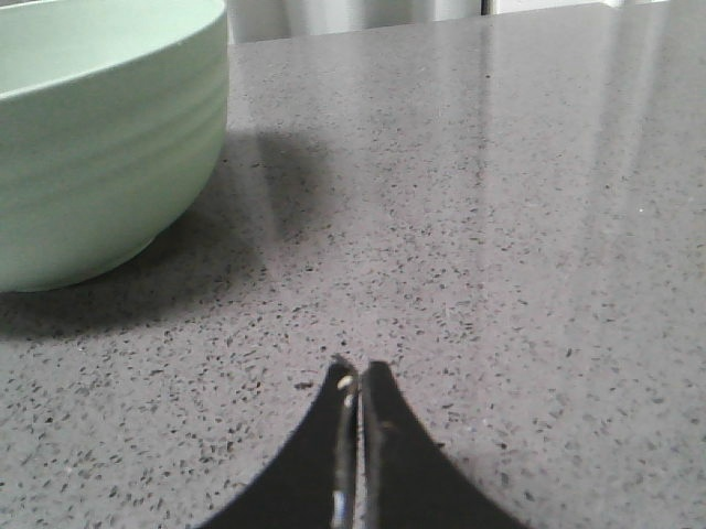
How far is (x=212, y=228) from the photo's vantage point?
273 millimetres

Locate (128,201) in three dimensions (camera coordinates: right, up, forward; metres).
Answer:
(-0.084, 0.019, 0.200)

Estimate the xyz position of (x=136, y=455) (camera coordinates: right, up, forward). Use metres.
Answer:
(-0.068, -0.062, 0.167)

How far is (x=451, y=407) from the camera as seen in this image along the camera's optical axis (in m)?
0.171

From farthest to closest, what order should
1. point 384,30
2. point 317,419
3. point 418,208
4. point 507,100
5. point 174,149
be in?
point 384,30 > point 507,100 > point 418,208 > point 174,149 > point 317,419

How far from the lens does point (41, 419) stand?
7.18 inches

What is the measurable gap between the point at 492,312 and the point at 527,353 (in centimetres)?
2.3

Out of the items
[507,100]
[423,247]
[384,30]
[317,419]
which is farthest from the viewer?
[384,30]

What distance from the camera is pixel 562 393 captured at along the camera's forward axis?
0.172 meters

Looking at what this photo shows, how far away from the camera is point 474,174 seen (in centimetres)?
29.4

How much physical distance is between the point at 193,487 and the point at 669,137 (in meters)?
0.301

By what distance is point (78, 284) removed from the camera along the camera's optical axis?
0.800 ft

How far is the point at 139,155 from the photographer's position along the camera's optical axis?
192mm

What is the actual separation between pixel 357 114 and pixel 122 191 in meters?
0.221

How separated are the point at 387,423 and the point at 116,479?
0.382 ft

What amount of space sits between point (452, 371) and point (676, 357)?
0.240 ft

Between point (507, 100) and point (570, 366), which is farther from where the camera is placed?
point (507, 100)

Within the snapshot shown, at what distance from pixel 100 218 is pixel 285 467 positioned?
0.154 meters

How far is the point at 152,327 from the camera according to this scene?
21.5 centimetres

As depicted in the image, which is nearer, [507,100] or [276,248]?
[276,248]

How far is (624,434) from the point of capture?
0.158m

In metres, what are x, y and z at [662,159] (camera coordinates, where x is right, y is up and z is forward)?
(0.161, 0.050, 0.288)
